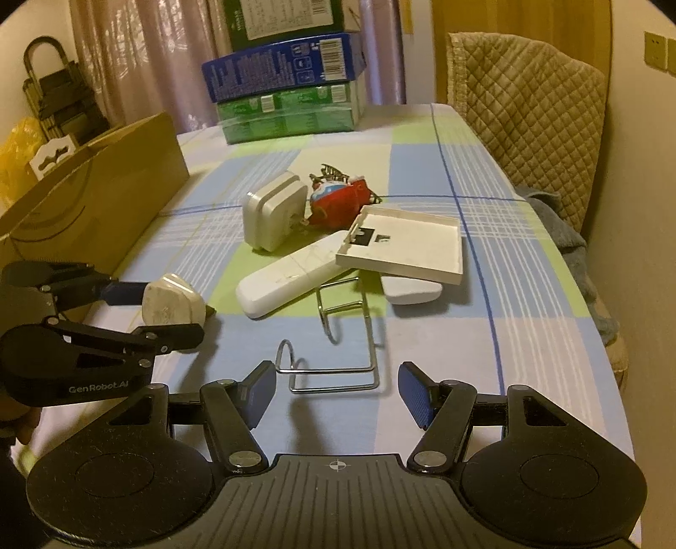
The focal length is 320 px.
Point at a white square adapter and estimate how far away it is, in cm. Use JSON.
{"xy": [272, 215], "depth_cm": 25.4}
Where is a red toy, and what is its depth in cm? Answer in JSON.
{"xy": [335, 198], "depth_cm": 27.5}
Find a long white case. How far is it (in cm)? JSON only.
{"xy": [292, 275], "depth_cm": 24.1}
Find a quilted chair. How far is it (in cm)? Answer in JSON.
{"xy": [532, 113], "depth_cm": 53.5}
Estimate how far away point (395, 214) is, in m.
0.28
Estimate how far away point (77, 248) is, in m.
0.25
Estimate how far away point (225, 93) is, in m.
0.48
